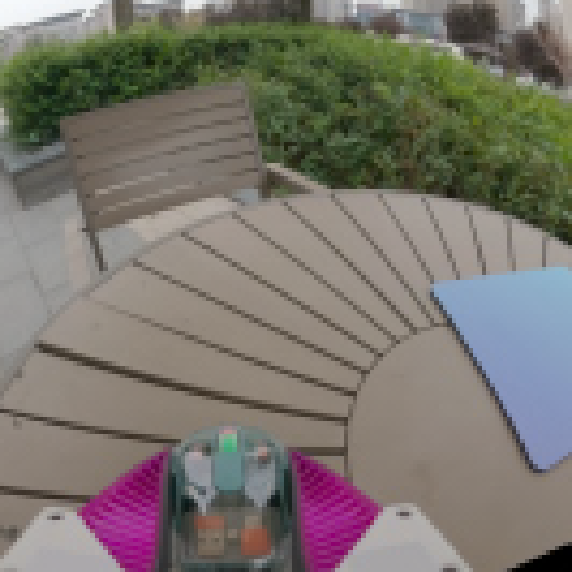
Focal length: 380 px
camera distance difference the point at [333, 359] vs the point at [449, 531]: 0.113 m.
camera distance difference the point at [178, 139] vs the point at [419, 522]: 0.756 m.
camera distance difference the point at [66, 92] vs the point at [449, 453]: 2.134 m.
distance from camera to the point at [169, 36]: 2.746 m.
